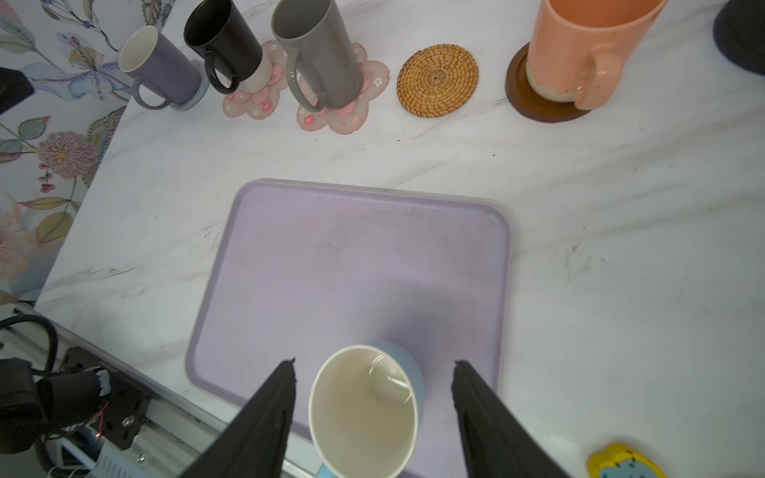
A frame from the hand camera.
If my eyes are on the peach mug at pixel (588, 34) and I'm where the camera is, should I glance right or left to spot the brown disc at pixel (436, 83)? left
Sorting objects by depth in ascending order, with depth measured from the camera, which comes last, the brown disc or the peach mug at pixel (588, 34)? the brown disc
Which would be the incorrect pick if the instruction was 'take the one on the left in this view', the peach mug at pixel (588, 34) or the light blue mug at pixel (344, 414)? the peach mug
